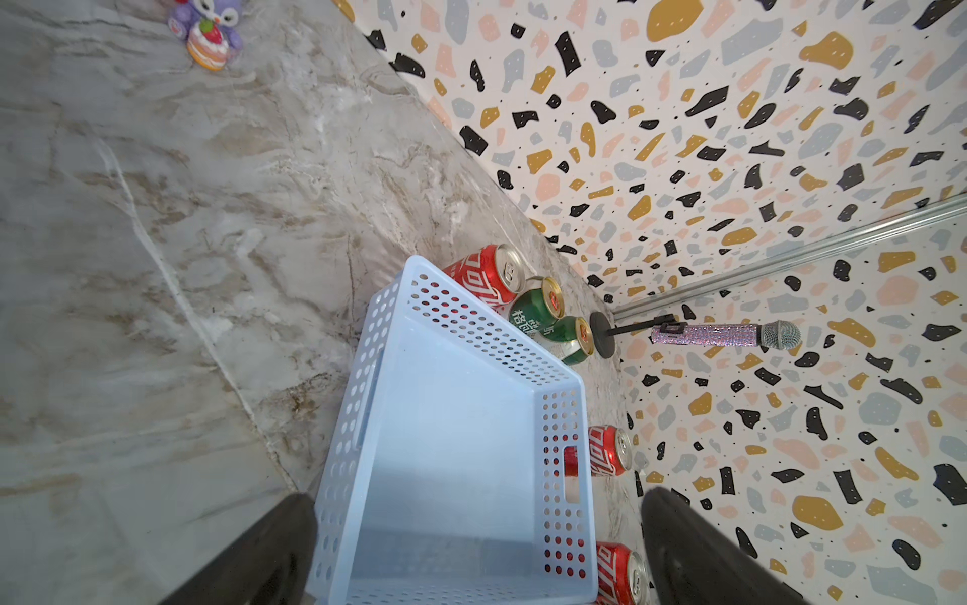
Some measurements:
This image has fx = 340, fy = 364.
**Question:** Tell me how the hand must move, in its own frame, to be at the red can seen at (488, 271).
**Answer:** right 0.5 in / down 1.2 in / forward 10.3 in

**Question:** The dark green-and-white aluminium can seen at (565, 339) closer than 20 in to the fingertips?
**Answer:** yes

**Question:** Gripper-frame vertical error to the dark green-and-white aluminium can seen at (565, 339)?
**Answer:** down 5.6 in

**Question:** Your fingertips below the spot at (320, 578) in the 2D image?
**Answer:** no

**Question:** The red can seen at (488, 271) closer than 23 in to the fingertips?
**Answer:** yes

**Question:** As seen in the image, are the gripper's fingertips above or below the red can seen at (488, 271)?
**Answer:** below

